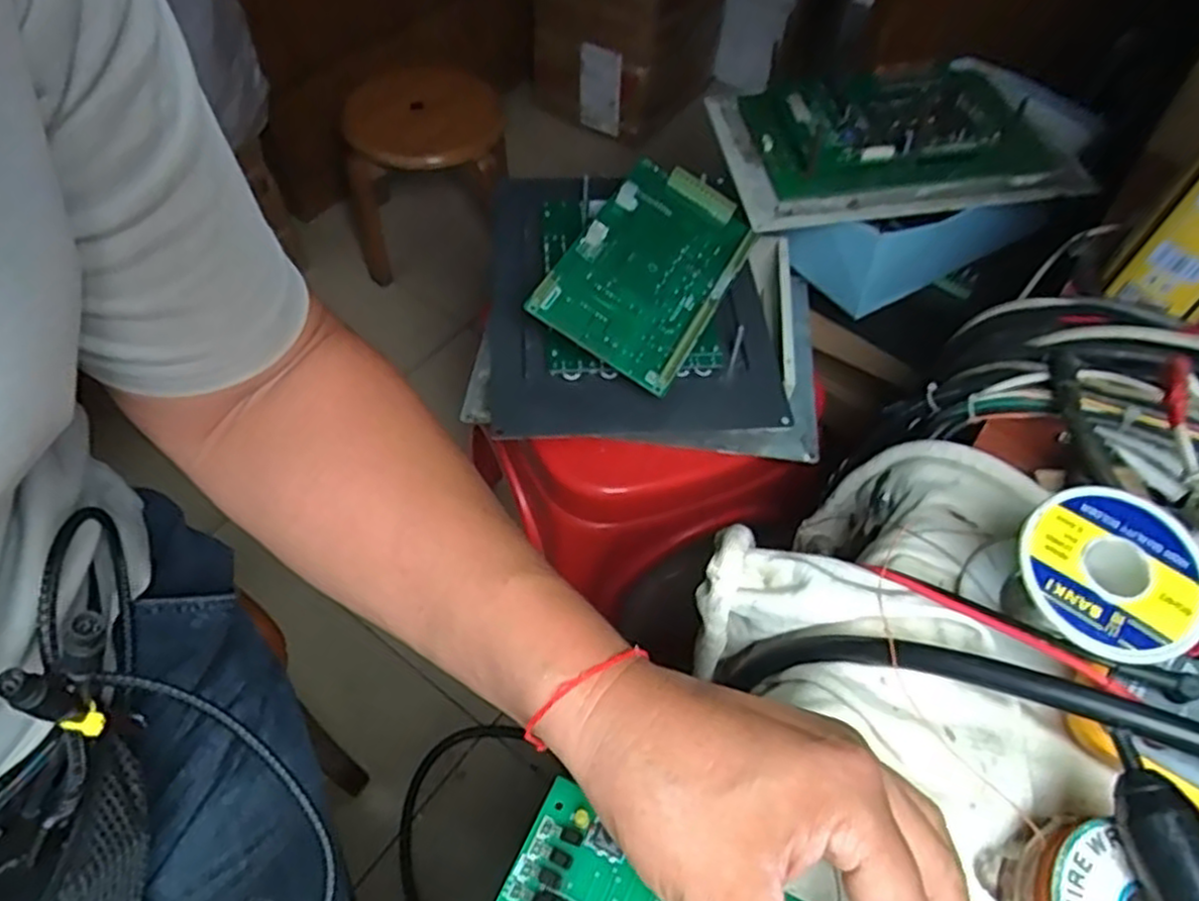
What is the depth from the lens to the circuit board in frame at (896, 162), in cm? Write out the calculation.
Edges: (738, 197), (1076, 154)
Real size across the line of sight ≈ 32.3 cm
Size in the image = √((1076 − 738)² + (197 − 154)²) = 341 px
Focal length ≈ 740 px
Depth = focal length × real size / size in the image = 740 × 32.3 / 341 = 70.1 cm
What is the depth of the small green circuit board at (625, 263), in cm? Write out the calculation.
Edges: (703, 180), (590, 353)
Real size across the line of sight ≈ 16.2 cm
Size in the image = √((703 − 590)² + (353 − 180)²) = 207 px
Depth = focal length × real size / size in the image = 740 × 16.2 / 207 = 57.9 cm
